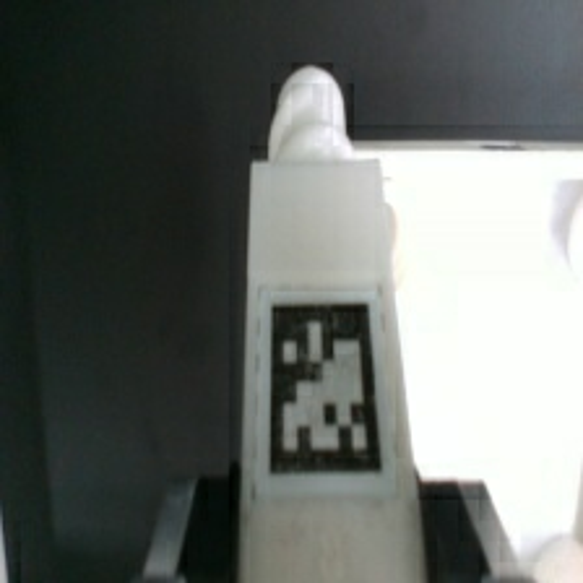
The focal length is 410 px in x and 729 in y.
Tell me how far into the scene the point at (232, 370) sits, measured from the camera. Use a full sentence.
Along the camera's viewing axis, the point at (232, 370) is 8.9 inches out.
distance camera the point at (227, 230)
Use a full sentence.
The estimated depth of the point at (227, 230) from the camera is 8.5 inches.
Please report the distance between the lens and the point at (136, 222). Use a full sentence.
In camera coordinates, the point at (136, 222) has a depth of 8.5 inches.
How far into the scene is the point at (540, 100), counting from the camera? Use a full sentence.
The camera is separated from the point at (540, 100) by 8.0 inches.
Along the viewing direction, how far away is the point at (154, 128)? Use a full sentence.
Along the camera's viewing axis, the point at (154, 128) is 8.2 inches out.
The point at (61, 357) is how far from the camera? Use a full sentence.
The camera sees the point at (61, 357) at a depth of 8.9 inches.
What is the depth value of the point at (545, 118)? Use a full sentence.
The range from the camera to the point at (545, 118) is 8.0 inches.
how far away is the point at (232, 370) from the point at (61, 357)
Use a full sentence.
Between the point at (61, 357) and the point at (232, 370), the distance is 3.7 inches.
